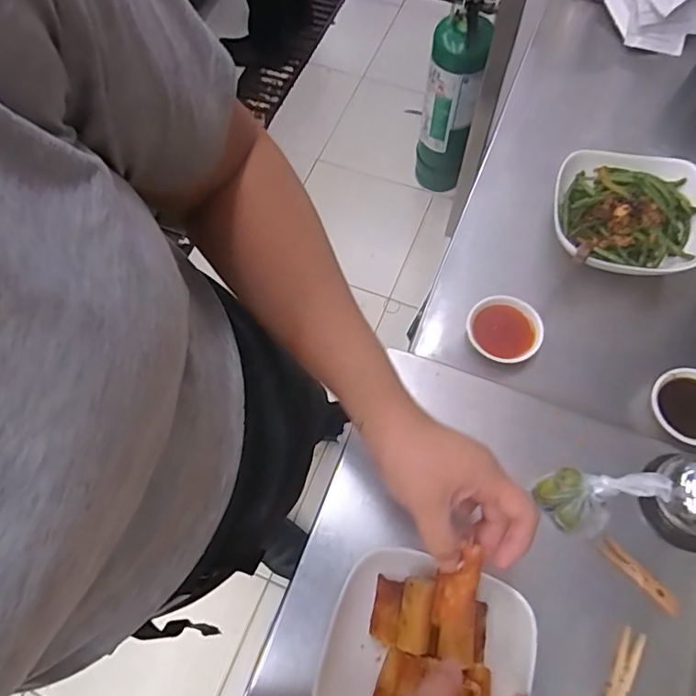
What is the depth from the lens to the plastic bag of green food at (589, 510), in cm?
43.7
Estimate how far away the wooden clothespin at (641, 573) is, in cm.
43.1
